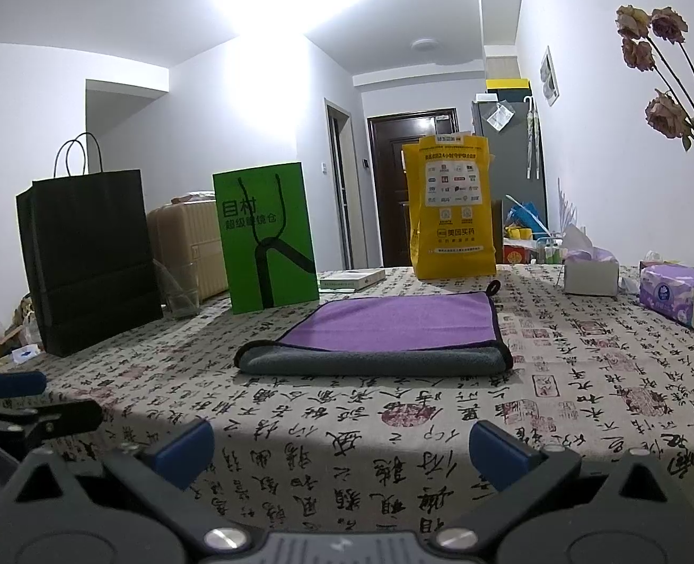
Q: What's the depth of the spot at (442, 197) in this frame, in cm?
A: ~78.6 centimeters
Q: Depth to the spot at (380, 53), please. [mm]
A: ~3959 millimeters
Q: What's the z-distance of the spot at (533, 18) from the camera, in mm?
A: ~2114 millimeters
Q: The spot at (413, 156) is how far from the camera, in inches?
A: ~32.5 inches
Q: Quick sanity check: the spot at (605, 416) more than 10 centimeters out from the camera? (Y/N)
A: Y
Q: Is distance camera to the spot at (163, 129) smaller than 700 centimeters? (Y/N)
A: Y
